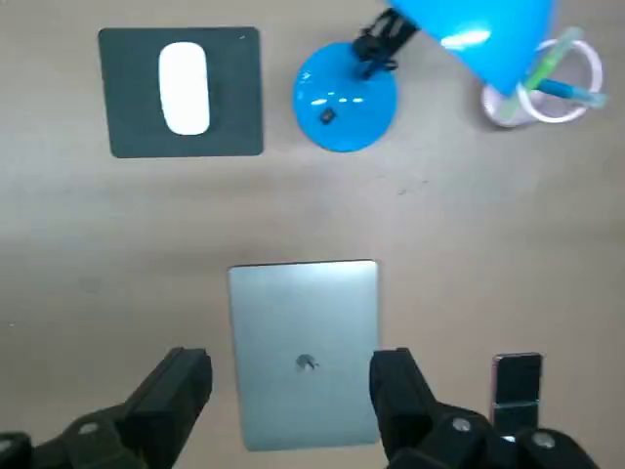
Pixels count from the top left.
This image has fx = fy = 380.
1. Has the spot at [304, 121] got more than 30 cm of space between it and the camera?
yes
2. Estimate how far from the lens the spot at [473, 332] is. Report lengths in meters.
0.573
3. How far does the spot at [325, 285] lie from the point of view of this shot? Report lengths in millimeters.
552
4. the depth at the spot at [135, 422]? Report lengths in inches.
3.6
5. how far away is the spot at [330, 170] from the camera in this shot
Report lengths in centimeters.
52.2
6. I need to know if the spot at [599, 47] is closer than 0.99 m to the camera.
yes
